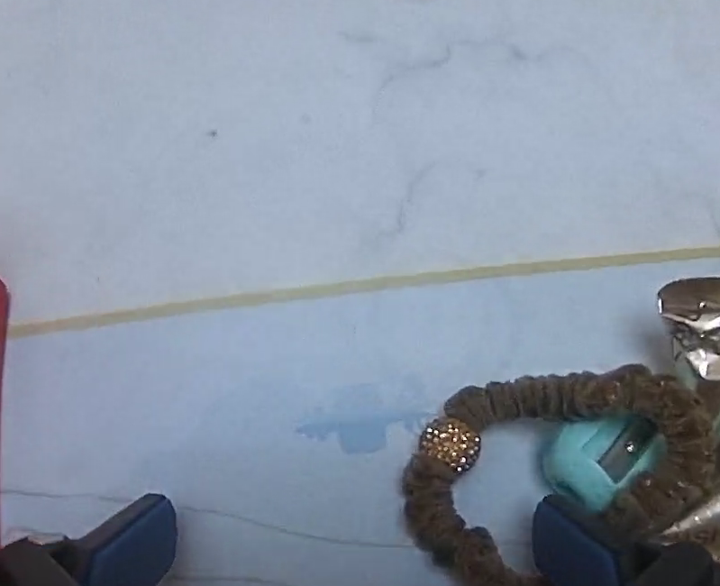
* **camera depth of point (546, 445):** 16.1 cm
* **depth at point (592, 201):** 19.7 cm
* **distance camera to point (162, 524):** 13.0 cm
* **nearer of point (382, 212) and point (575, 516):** point (575, 516)
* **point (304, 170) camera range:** 20.1 cm
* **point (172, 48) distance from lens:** 22.5 cm
